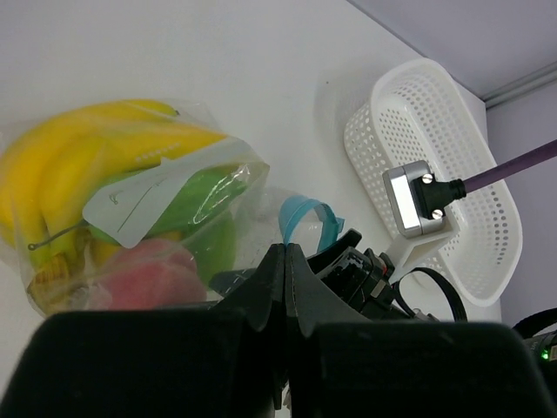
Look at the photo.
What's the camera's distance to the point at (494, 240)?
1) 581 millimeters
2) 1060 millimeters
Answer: 1
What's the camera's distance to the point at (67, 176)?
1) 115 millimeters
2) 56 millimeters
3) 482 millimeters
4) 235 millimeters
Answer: 4
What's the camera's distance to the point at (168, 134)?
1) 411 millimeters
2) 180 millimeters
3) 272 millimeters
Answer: 3
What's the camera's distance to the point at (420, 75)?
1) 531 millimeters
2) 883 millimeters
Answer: 1
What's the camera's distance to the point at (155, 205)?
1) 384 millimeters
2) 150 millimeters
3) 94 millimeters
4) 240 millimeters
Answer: 4
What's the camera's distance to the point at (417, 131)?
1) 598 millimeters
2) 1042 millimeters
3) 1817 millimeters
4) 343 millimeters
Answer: 1
